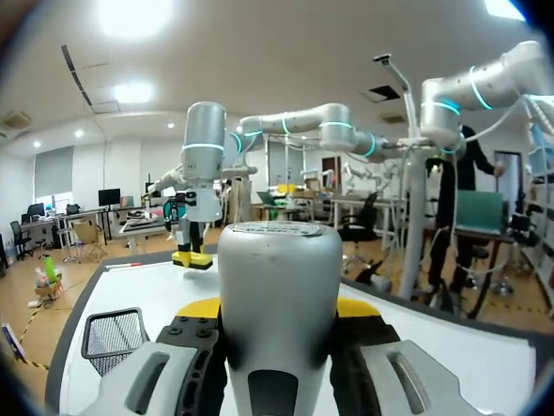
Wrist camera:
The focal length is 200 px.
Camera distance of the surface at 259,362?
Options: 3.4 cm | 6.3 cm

6.3 cm

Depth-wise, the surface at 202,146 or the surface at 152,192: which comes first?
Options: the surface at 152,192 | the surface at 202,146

the surface at 202,146

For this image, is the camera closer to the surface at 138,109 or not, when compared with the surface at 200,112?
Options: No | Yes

No

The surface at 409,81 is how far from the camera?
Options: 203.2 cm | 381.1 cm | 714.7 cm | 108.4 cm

203.2 cm

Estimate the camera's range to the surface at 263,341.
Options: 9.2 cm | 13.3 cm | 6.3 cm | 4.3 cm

6.3 cm

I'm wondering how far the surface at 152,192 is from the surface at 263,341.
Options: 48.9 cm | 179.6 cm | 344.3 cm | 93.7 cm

179.6 cm

